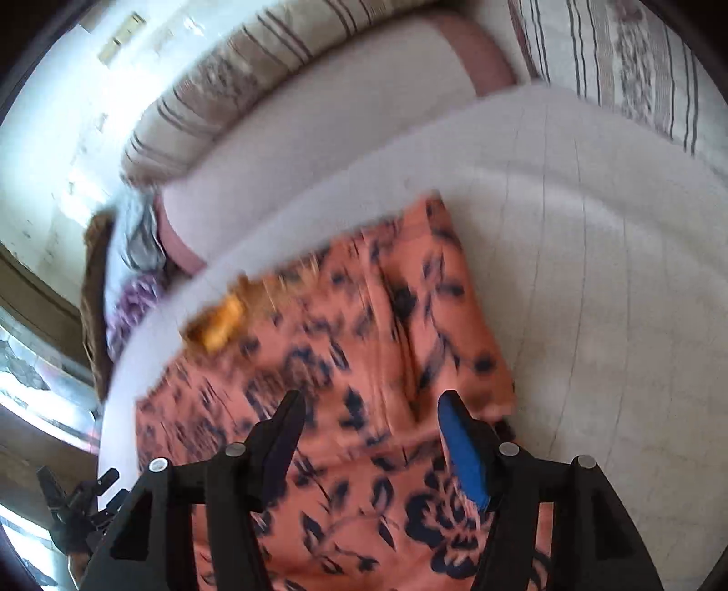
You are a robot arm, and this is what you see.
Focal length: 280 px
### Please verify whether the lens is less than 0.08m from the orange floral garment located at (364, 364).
No

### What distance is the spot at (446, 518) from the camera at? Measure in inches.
4.6in

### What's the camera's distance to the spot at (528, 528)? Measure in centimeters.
4.2cm

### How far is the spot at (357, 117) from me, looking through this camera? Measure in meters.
0.368m

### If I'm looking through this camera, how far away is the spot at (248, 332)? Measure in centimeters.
27.4cm

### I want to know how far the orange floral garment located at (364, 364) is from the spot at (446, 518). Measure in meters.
0.106m

